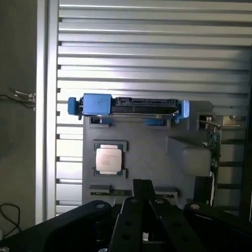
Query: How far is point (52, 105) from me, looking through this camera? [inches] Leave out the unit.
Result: 14.1
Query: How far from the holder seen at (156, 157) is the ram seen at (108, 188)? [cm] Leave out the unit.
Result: 9.6
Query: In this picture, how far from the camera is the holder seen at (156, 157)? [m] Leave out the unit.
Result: 0.350
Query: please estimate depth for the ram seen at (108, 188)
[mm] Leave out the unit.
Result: 338
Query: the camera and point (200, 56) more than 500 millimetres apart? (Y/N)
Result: N.
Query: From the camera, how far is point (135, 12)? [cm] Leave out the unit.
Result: 35.3
